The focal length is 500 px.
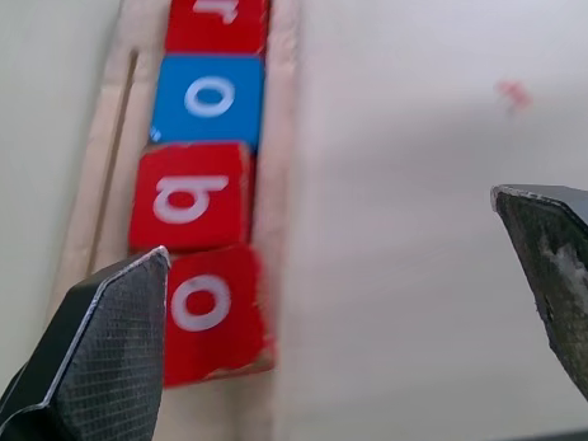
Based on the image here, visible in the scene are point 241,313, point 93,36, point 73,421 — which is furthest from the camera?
point 93,36

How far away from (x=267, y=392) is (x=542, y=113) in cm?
12.2

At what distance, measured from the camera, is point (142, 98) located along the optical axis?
0.506 ft

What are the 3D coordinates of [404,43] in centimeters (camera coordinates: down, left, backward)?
(-6.0, -3.8, -16.9)

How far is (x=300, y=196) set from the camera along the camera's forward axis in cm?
14.7

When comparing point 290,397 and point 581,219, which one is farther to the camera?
point 290,397

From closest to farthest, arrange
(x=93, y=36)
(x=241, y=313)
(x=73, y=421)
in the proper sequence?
(x=73, y=421) → (x=241, y=313) → (x=93, y=36)

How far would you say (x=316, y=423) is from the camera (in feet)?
0.413

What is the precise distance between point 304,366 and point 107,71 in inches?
4.34

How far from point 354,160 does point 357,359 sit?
58 mm

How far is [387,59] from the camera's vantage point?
16.7cm

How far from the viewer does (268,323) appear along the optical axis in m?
0.127

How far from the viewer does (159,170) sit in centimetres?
13.6

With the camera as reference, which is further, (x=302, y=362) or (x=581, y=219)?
(x=302, y=362)

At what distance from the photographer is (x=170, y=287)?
0.125m

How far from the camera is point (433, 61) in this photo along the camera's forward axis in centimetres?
16.8

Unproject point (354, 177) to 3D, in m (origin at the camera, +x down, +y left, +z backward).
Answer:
(-0.013, -0.018, -0.151)

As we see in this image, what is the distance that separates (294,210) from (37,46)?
0.342 ft

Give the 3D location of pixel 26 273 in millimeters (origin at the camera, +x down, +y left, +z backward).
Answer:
(15, 75, -138)

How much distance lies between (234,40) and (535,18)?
0.351 feet

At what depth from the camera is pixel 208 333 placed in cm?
12.2

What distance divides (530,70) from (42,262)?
0.165 meters
